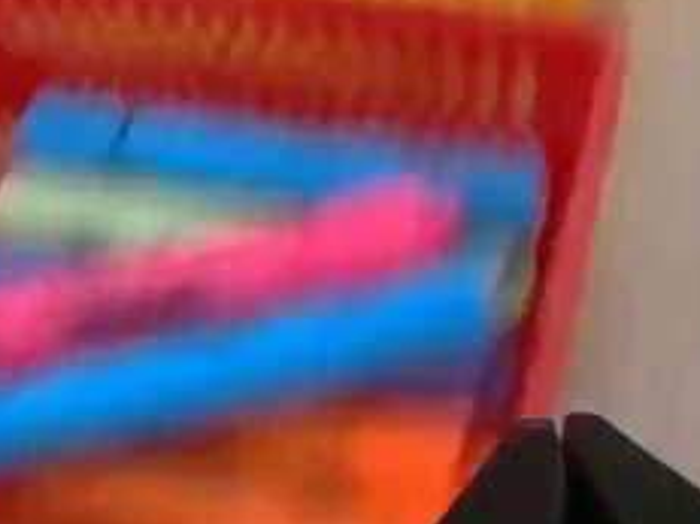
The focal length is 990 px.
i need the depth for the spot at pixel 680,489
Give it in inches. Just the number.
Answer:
3.2
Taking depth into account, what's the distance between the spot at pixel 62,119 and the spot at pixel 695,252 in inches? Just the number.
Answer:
5.8
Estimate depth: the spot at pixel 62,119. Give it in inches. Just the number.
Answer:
9.4
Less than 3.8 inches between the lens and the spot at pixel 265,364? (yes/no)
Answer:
no
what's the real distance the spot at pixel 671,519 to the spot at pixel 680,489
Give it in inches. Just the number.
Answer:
0.3
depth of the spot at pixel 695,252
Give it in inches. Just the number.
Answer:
7.8
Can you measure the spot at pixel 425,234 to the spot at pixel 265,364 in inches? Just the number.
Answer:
1.6
